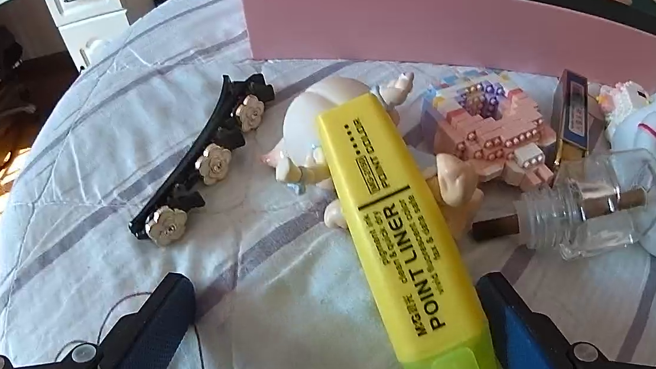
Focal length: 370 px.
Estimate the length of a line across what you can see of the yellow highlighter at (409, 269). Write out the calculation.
Real size ~ 2.4 cm
Edge pixels: (369, 285), (457, 250)
Size in the image = sqrt((457 - 369)**2 + (285 - 250)**2) = 95 px
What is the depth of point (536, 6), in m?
0.153
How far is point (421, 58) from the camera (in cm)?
18.8
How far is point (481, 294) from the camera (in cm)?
9.9
